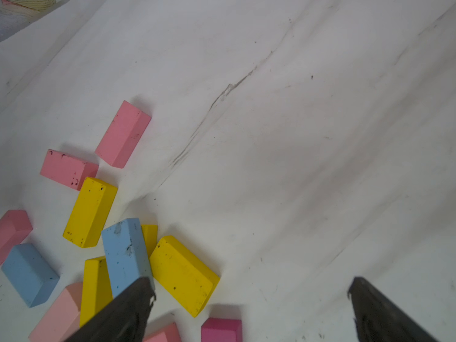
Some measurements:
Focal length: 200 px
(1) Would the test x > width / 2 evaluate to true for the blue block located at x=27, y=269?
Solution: no
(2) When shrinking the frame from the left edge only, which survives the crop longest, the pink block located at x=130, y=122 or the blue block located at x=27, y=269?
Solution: the pink block
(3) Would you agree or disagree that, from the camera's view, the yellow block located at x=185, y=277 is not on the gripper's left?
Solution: disagree
